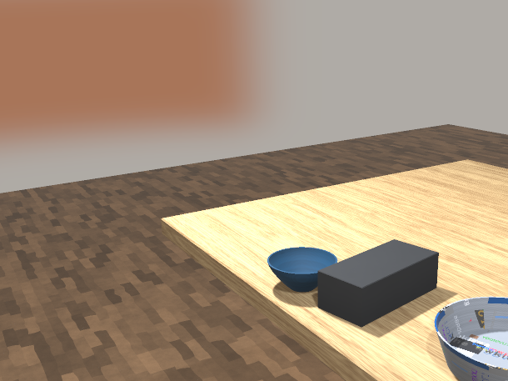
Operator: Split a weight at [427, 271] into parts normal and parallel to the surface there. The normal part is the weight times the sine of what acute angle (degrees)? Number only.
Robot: 0
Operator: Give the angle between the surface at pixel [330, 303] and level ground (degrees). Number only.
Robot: 90
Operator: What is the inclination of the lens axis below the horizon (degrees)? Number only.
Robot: 16
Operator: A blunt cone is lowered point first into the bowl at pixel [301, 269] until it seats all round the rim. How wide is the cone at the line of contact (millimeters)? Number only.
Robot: 80
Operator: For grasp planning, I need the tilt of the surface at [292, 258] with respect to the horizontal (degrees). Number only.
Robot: 57
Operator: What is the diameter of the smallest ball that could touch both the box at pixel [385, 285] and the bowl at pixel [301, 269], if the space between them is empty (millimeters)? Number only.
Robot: 10
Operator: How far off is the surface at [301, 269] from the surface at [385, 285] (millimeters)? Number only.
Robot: 136
